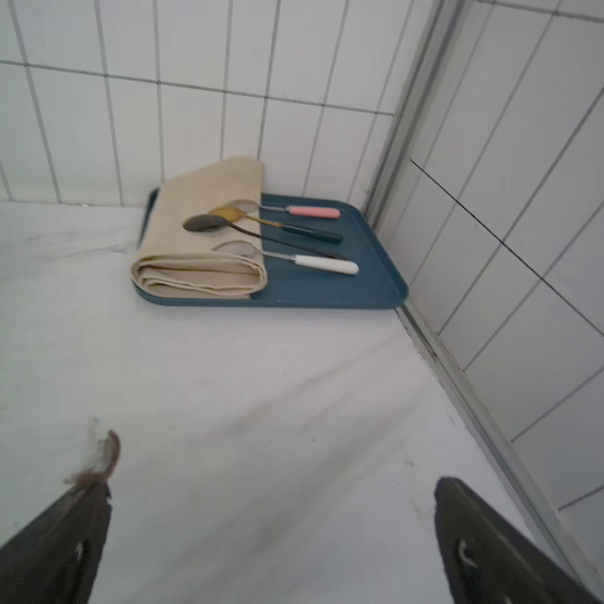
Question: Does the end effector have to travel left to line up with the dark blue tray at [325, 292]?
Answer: Nope.

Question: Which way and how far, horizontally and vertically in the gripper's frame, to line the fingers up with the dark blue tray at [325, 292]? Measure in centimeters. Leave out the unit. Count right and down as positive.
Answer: (5.5, 7.9)

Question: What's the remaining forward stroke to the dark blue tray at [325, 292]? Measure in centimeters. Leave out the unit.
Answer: 29.7

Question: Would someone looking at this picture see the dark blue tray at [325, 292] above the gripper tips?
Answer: Yep.

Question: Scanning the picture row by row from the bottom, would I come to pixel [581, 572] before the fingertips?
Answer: Yep.

